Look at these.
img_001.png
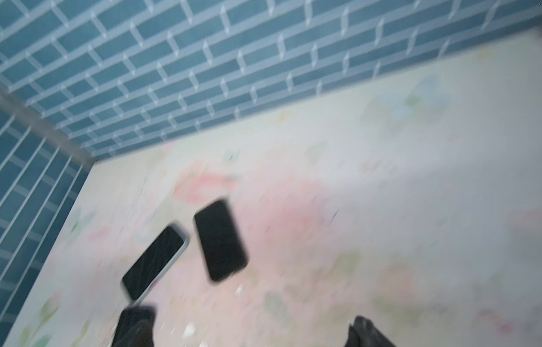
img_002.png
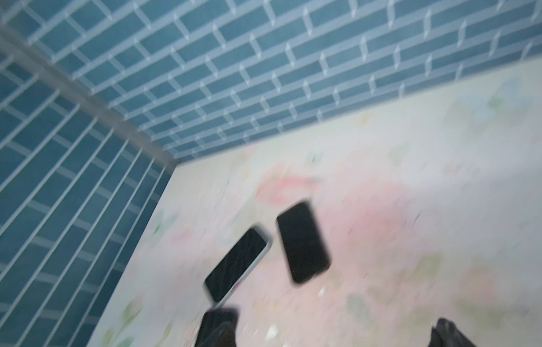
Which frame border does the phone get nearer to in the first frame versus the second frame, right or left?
Left
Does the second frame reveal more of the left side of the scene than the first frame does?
Yes
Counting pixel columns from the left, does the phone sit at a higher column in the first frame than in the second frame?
No
